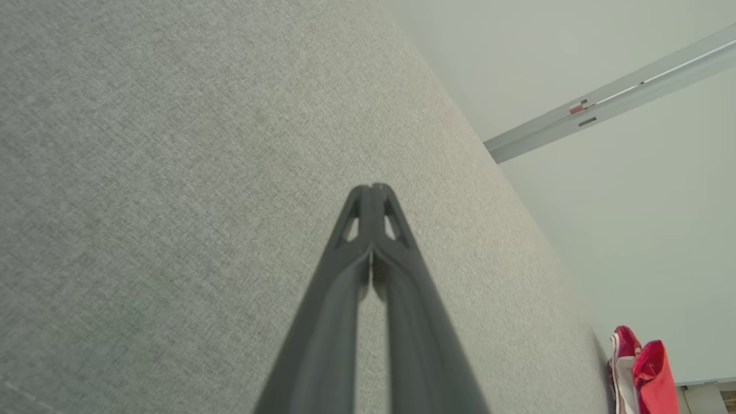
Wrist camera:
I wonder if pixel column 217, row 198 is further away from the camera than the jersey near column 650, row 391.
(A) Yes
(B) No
B
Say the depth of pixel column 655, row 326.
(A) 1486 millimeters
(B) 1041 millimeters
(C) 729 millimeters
B
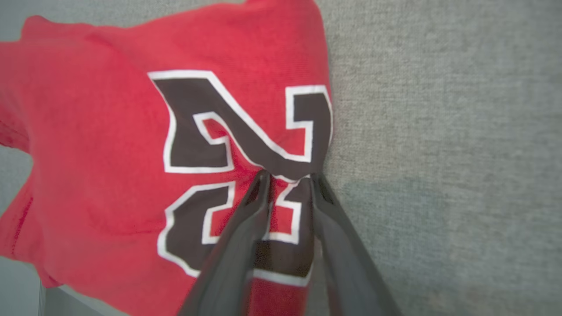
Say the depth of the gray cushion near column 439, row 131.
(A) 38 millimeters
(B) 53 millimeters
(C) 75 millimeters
C
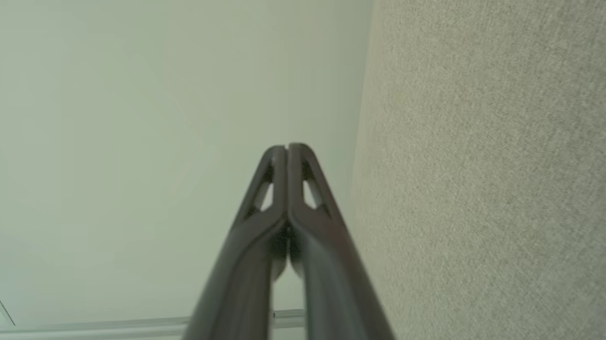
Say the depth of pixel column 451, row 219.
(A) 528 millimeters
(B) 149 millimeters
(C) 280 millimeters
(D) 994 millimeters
C
